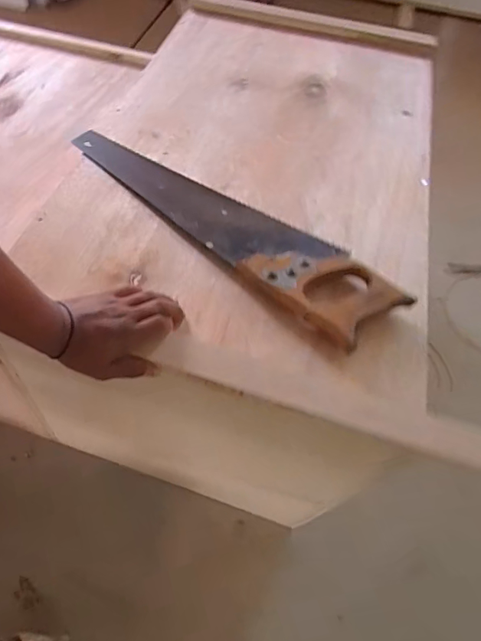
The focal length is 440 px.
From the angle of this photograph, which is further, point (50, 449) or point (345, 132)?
point (50, 449)

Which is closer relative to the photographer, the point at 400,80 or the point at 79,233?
the point at 79,233

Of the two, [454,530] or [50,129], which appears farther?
[454,530]

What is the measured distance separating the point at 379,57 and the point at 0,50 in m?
0.93

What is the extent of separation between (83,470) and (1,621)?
0.28 m

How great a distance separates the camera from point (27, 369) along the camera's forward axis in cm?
61.2

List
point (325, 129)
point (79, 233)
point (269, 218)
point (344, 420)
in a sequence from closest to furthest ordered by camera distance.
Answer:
1. point (344, 420)
2. point (79, 233)
3. point (269, 218)
4. point (325, 129)

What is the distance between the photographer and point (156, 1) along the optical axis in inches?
81.63

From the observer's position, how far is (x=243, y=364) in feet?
1.61

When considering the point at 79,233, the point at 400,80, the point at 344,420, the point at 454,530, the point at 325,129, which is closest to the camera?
the point at 344,420

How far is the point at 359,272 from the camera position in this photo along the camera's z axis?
57.8cm

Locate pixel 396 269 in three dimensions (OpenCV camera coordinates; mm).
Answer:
(214, -75, 659)

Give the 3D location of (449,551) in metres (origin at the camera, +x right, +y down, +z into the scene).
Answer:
(0.427, 0.480, 1.029)

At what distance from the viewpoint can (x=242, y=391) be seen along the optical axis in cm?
46.9

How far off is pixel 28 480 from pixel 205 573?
0.40 m

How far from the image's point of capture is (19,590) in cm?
78.1

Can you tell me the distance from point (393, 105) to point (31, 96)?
78.7cm

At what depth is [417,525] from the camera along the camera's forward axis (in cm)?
108.2

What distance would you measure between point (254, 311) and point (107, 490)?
0.59 m

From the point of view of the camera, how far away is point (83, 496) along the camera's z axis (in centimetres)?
88.7

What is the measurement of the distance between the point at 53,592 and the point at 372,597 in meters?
0.64

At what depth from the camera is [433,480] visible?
1.14 m

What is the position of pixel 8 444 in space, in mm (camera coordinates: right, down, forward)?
(-503, 265, 902)
